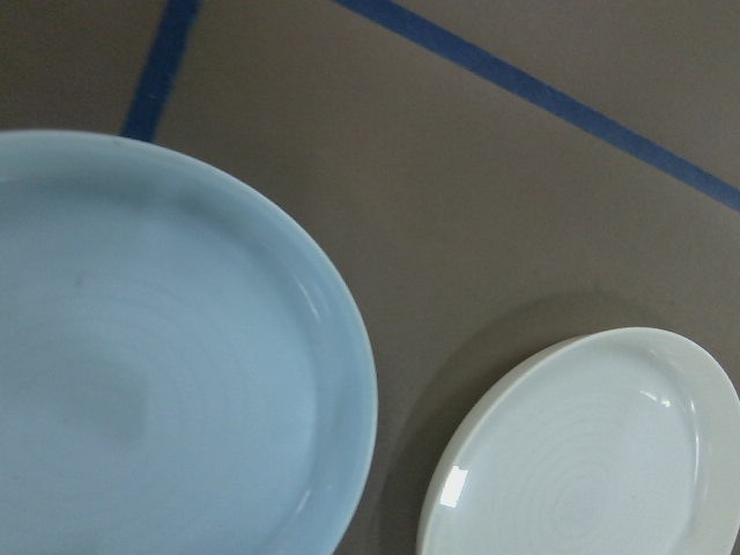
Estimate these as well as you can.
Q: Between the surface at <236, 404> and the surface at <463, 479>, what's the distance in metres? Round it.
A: 0.11
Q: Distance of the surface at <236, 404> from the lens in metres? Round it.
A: 0.19
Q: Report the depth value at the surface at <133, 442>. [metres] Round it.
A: 0.18
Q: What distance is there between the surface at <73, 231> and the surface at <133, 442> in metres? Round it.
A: 0.07
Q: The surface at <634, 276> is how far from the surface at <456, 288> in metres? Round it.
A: 0.10
